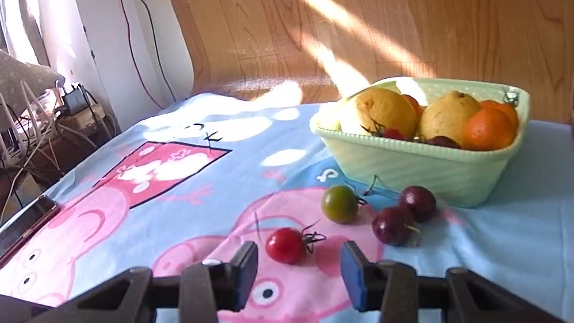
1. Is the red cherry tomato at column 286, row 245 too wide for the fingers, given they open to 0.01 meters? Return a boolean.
true
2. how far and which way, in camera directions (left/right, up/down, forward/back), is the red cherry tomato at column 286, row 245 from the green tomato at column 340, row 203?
left by 0.037 meters, then down by 0.025 meters, then back by 0.022 meters
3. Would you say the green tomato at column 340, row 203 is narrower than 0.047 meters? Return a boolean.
true
